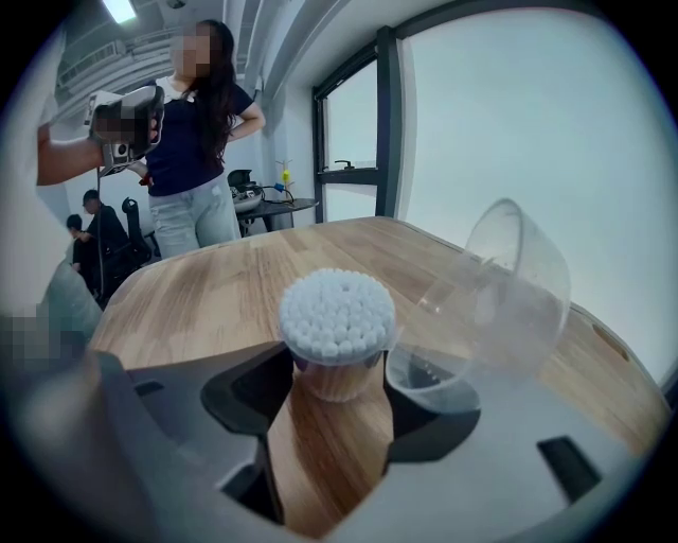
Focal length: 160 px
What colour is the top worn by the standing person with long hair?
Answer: Dark navy blue
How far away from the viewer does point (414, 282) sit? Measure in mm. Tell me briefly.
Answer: Looking through the camera, point (414, 282) is about 206 mm away.
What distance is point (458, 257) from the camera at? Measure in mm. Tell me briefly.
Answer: Along the camera's viewing axis, point (458, 257) is 272 mm out.
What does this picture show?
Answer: A gripper is around a bunch of white-tipped cotton swabs on a wooden table, next to a clear plastic container, with people in the room behind.
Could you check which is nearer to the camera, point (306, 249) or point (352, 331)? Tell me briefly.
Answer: Comparing point (306, 249) with point (352, 331), the nearer to the camera is point (352, 331).
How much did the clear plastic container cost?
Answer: The photo can't show what it cost.
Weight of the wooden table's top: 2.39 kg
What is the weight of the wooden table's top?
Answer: 2.39 kg
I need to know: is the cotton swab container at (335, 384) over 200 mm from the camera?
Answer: no
